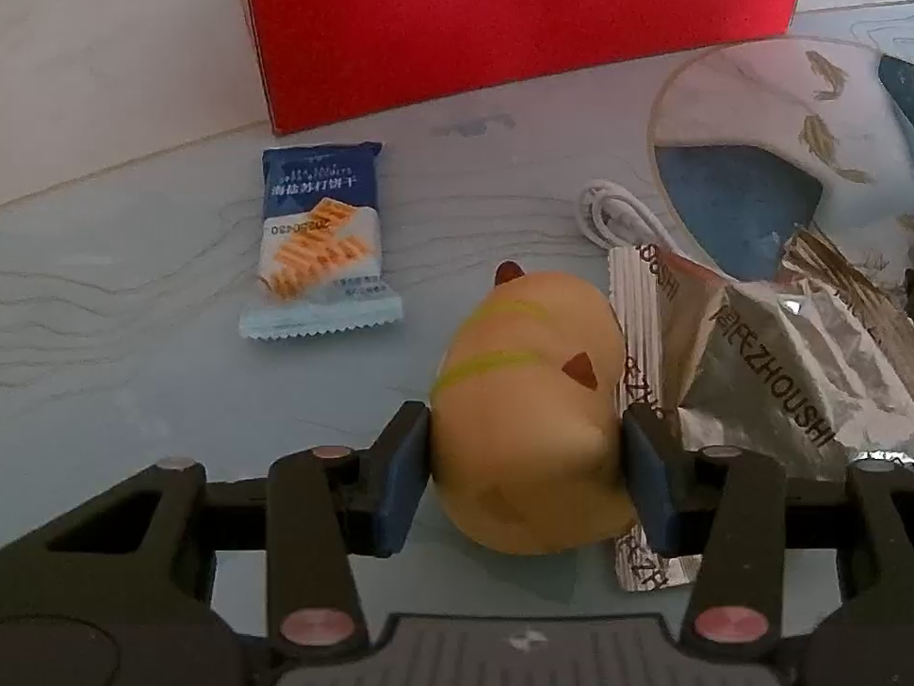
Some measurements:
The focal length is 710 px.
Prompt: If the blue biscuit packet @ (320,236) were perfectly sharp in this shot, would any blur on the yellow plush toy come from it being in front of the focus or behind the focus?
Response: in front of the focus

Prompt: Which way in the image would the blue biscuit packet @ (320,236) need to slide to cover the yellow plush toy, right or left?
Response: right

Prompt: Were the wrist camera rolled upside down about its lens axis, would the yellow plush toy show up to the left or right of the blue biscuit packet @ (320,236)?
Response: left

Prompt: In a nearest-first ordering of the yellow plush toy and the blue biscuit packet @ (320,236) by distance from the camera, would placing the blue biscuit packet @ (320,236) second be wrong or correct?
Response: correct

